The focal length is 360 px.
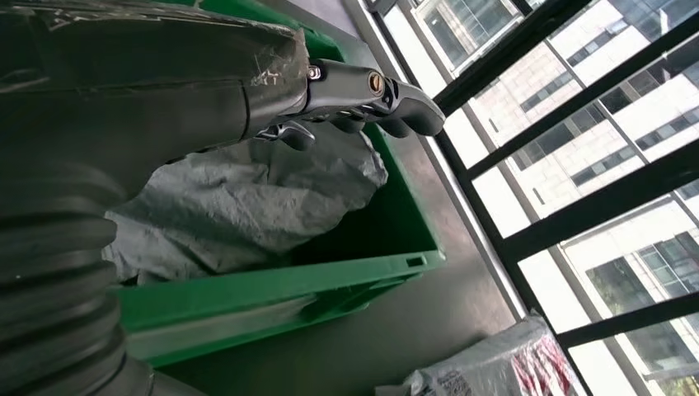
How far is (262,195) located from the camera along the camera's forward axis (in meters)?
0.290

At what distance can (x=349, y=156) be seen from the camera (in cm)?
32.2

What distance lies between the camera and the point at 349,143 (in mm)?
323

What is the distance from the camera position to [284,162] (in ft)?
1.024

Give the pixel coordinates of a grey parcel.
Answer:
[247, 198]

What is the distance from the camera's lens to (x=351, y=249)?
1.247 feet

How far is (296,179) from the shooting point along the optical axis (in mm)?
312
